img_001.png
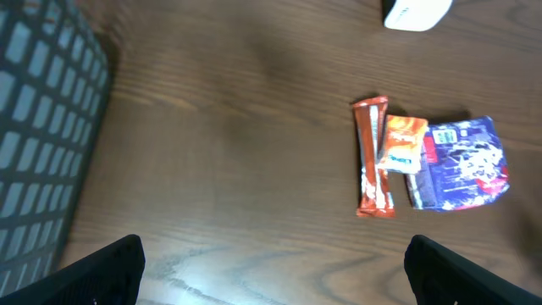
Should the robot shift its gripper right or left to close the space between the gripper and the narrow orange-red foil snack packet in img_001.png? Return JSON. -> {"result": "right"}
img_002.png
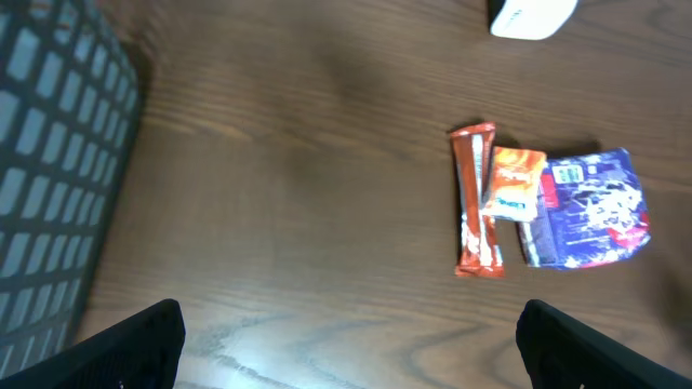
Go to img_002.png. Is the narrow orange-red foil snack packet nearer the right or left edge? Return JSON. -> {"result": "right"}
